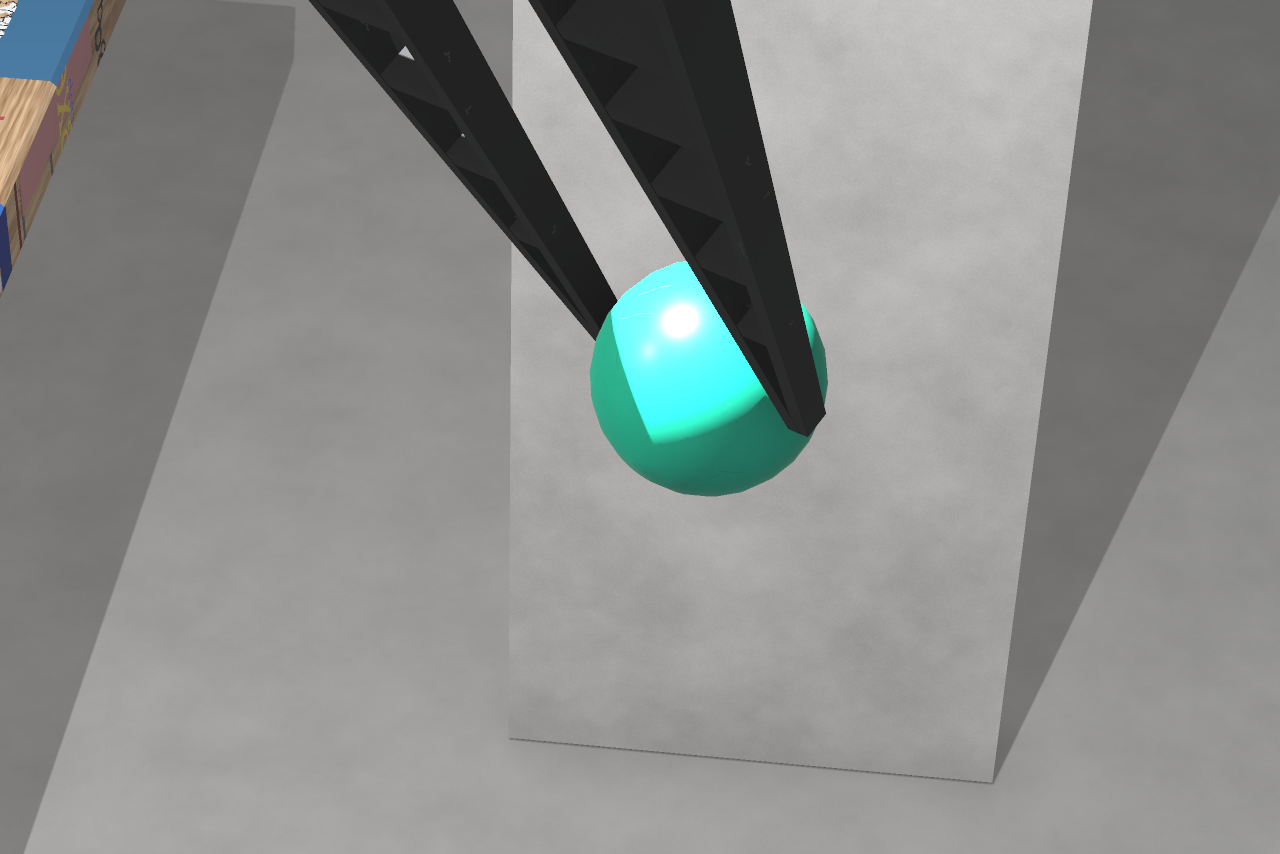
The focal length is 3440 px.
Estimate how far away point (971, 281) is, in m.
1.578
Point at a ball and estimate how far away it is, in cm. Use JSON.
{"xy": [688, 391], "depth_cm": 55.6}
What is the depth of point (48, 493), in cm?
193.8
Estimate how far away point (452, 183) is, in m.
2.190
